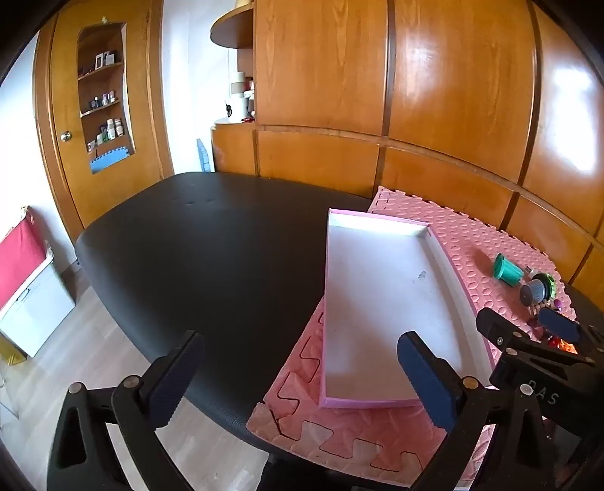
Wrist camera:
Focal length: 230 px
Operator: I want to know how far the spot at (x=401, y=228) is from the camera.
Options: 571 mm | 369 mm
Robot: 369 mm
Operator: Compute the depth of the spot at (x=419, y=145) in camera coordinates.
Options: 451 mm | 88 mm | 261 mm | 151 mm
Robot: 451 mm
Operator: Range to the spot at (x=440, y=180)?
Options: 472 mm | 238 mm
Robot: 472 mm
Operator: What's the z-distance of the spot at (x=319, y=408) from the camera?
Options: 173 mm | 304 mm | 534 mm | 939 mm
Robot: 173 mm
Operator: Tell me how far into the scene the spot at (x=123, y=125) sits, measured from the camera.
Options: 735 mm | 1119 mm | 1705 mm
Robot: 1119 mm
